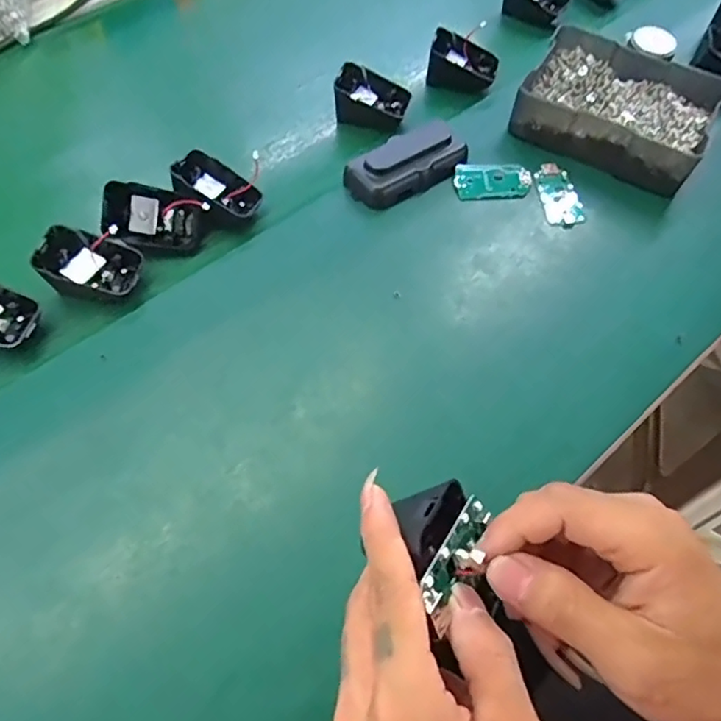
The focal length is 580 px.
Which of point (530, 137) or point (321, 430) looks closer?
point (321, 430)

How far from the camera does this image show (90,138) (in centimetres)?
75.9

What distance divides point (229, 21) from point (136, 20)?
0.126 meters

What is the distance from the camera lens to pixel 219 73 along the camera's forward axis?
0.828 metres

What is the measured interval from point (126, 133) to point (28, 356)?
483 mm

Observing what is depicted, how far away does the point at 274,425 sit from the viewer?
38.6 centimetres

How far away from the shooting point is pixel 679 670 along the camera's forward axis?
8.11 inches

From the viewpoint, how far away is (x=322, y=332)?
426 millimetres

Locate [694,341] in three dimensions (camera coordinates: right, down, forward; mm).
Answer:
(243, -14, 422)

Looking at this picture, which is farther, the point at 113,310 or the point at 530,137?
the point at 530,137

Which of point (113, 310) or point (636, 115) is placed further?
point (636, 115)

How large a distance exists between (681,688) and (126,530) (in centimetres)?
29.3

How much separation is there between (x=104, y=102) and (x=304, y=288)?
1.664 feet

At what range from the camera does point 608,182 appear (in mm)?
506

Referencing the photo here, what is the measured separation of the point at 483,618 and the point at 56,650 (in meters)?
0.242

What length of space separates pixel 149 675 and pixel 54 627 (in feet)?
0.199

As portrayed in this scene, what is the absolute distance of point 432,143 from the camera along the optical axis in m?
0.499

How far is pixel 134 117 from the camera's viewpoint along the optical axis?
79.2 centimetres

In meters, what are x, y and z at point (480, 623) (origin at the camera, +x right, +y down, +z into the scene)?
(0.046, 0.101, 0.223)

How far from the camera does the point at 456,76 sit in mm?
560

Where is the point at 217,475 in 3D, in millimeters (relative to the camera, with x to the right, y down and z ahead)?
(-91, 73, 367)

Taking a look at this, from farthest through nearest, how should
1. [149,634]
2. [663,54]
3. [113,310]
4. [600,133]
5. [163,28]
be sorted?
[163,28], [663,54], [600,133], [113,310], [149,634]

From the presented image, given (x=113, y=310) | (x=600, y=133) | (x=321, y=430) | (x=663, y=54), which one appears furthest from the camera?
(x=663, y=54)
